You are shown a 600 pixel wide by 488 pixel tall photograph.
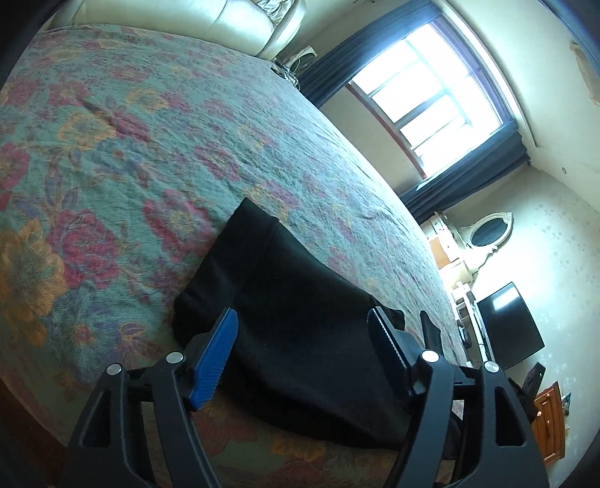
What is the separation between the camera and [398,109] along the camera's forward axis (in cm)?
253.8

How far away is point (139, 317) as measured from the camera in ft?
0.375

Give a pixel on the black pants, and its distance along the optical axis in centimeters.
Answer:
(300, 338), 19.1 centimeters

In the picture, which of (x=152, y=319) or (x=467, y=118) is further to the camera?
(x=467, y=118)

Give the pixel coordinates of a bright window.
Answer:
(431,98)

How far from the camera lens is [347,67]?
6.767ft

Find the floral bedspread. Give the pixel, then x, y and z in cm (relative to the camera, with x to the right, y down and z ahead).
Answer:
(131, 150), at (-16.7, -10.0, 16.2)

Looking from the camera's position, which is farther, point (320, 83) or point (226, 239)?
point (320, 83)

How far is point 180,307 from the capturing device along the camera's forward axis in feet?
0.443

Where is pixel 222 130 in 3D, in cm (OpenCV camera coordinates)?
(-12.5, -19.2, 30.6)

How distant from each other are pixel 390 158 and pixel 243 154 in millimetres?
3129

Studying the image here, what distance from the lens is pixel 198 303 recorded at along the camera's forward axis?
0.142 meters

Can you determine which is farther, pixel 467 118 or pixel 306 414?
pixel 467 118

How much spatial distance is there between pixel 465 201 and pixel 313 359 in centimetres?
379.5

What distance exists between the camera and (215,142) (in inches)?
10.95

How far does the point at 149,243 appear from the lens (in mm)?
144

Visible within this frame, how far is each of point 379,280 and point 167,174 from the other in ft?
1.329

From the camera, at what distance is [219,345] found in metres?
0.086

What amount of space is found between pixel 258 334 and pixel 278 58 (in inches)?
83.85

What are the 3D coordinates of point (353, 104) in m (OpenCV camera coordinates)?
(0.685, -1.974, 2.536)
